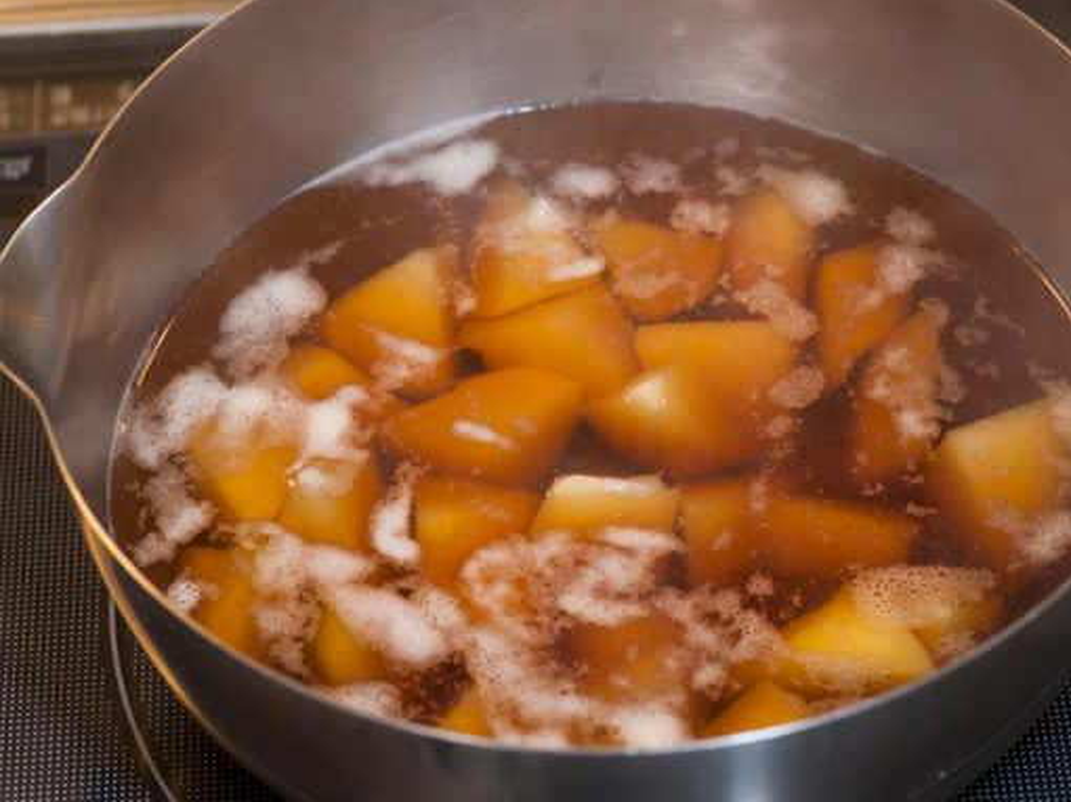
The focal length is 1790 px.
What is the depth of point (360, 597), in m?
0.352
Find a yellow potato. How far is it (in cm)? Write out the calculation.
Pixel: (843, 653)
Opposite edges: (733, 672), (927, 651)
Size in pixels = sqrt((927 - 733)**2 + (672 - 651)**2) = 195 px
Physical size ~ 3.7 cm
Distance from the camera = focal length * physical size / size in pixels = 1790 * 3.7 / 195 = 34.0 cm
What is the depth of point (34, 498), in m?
0.386
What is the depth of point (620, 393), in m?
0.382
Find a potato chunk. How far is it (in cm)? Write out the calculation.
Pixel: (494, 427)
Opposite edges: (395, 441), (576, 412)
Size in pixels = sqrt((576 - 395)**2 + (441 - 412)**2) = 183 px
Physical size ~ 3.9 cm
Distance from the camera = focal length * physical size / size in pixels = 1790 * 3.9 / 183 = 38.1 cm
